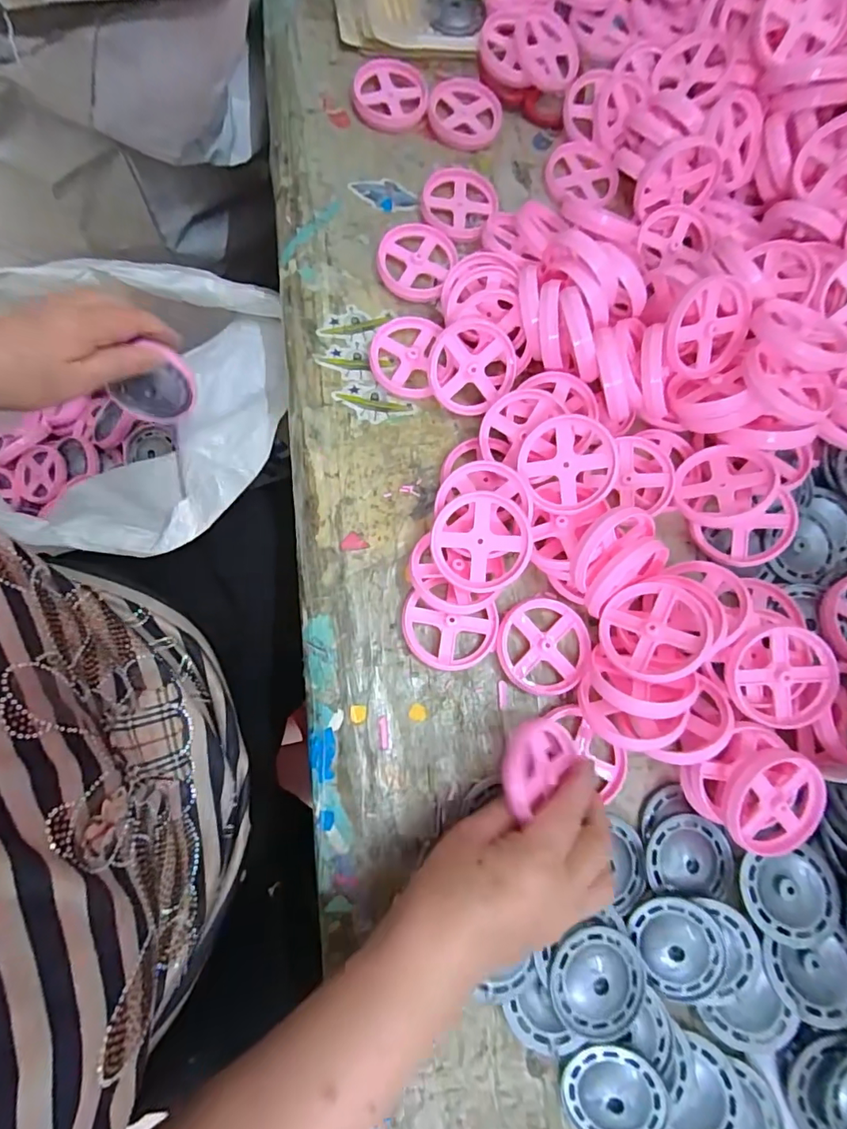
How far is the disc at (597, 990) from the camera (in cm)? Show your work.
Endpoints: (597, 924), (597, 1040)
Physical size ≈ 6.8 cm
Apparent size = 1040 - 924 = 116 px
Focal length ≈ 500 px
Distance from the camera = focal length × physical size / apparent size = 500 × 6.8 / 116 = 29.3 cm
